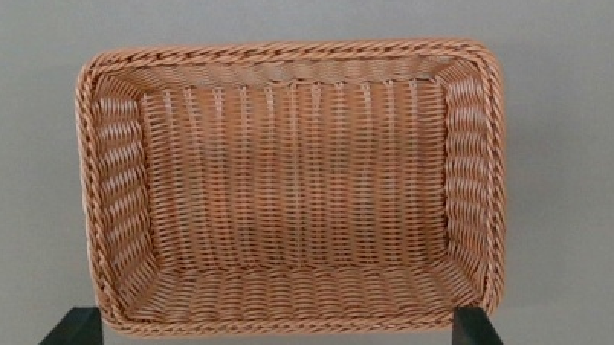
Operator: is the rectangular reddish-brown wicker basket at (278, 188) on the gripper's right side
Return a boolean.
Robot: false
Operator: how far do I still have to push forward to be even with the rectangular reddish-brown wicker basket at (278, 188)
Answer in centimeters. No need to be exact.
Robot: 37 centimeters
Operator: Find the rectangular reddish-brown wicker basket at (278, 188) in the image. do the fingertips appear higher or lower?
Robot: lower
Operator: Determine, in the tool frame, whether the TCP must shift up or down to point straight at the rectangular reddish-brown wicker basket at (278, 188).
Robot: down
